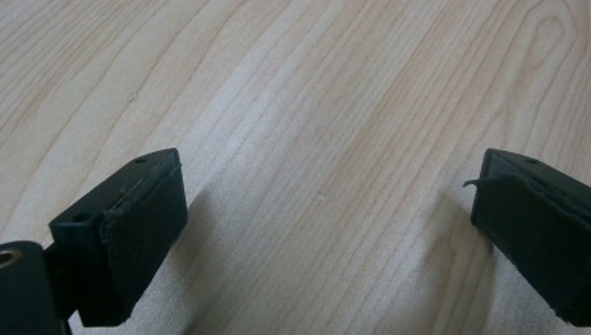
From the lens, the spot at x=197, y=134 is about 0.111 meters away.
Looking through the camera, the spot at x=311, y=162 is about 0.106 meters away.
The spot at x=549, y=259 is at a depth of 0.066 meters.
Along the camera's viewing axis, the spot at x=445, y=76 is 0.119 meters out.
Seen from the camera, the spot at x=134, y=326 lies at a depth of 0.087 meters.
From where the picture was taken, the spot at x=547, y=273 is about 0.067 meters away.
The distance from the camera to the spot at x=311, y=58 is 0.124 meters.
